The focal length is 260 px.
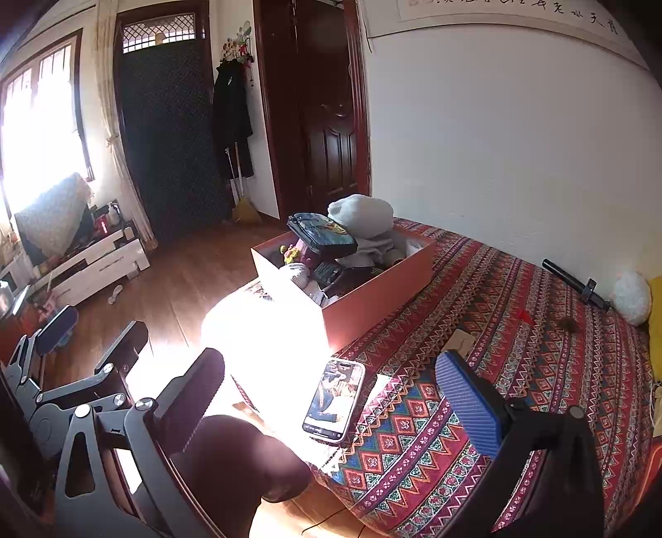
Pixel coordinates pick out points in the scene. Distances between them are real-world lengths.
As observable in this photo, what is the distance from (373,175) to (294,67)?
1089 mm

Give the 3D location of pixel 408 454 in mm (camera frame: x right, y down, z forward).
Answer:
(106, 236, 256)

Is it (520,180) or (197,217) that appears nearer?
(520,180)

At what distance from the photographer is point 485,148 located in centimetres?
63.9

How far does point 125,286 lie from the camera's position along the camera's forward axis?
1.462 m

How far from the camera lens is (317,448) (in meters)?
0.279

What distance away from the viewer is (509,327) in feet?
1.334

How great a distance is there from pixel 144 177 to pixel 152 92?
773mm

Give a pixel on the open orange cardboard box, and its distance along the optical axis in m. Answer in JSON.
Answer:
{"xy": [372, 296], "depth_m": 0.423}

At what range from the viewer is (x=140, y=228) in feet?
5.462

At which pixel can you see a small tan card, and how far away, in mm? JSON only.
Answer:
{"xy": [461, 342], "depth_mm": 400}

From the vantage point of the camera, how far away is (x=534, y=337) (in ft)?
1.208

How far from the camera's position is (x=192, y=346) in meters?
0.975

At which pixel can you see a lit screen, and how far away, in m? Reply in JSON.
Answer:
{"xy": [334, 399], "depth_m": 0.334}

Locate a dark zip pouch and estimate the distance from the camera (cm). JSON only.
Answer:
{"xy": [323, 234], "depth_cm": 45.9}

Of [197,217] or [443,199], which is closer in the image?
[443,199]

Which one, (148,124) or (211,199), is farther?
(211,199)

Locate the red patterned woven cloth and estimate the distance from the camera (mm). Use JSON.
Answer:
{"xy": [538, 352], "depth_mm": 338}

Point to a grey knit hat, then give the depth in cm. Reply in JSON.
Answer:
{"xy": [360, 211], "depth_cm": 50.8}

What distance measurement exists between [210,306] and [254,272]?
1.120 ft

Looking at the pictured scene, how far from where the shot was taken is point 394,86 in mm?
762

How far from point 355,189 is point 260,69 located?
4.318 ft

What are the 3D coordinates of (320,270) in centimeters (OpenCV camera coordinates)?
(-1.2, -0.6, 47.9)
